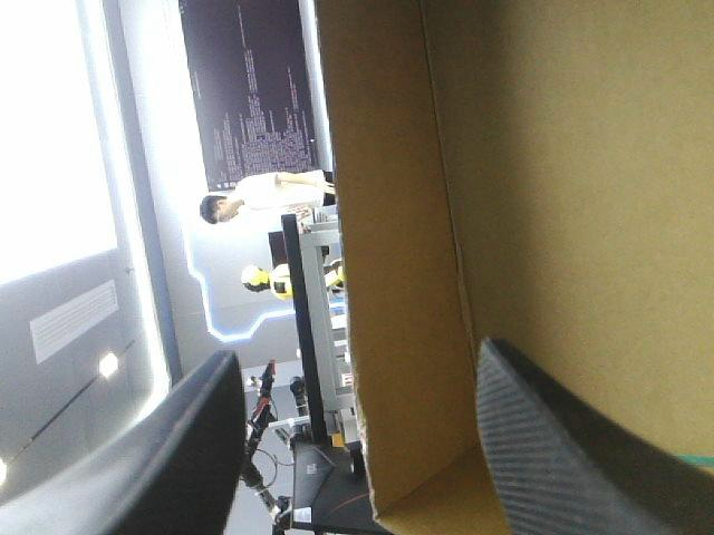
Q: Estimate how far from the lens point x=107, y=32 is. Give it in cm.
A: 436 cm
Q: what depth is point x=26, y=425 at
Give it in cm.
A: 322 cm
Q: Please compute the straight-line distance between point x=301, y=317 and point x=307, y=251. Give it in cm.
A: 20 cm
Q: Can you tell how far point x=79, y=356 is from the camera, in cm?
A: 385 cm
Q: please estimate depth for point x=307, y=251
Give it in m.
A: 1.62 m
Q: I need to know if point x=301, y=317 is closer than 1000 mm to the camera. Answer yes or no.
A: no
